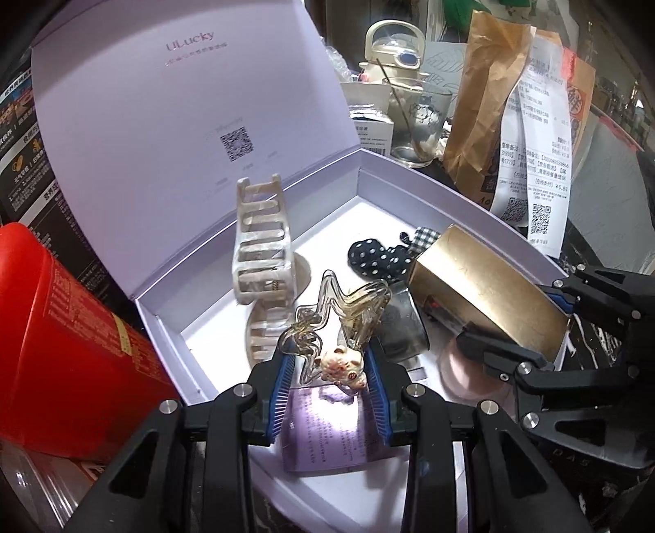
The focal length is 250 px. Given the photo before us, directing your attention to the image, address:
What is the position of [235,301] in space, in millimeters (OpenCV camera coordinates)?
(-70, 19, 183)

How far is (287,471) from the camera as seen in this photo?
0.347 ft

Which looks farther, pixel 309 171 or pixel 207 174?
pixel 309 171

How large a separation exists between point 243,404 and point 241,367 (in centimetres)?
9.2

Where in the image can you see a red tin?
(62, 349)

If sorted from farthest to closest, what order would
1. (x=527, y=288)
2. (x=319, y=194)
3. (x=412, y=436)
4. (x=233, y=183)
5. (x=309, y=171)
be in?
(x=319, y=194), (x=309, y=171), (x=233, y=183), (x=527, y=288), (x=412, y=436)

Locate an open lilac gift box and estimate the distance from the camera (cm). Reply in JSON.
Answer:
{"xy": [164, 312], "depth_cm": 14.4}

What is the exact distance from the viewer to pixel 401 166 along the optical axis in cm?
19.3

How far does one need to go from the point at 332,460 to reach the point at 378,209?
0.215 meters

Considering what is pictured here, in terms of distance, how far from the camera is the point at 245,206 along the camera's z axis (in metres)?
0.141

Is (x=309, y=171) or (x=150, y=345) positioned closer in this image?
(x=150, y=345)

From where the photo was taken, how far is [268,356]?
0.457 feet

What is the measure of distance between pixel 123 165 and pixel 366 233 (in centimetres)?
19.6

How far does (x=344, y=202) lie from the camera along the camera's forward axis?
237 mm

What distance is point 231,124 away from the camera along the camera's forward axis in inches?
5.18

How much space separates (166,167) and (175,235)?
0.042 m

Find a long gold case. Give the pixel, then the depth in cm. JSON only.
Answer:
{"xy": [487, 287], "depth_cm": 11.7}

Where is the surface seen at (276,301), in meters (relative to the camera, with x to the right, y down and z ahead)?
(-0.028, 0.014, 0.142)

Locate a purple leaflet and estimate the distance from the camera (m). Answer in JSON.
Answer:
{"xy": [328, 427], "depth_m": 0.120}

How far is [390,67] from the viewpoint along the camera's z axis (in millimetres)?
258

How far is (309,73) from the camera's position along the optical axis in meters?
0.151
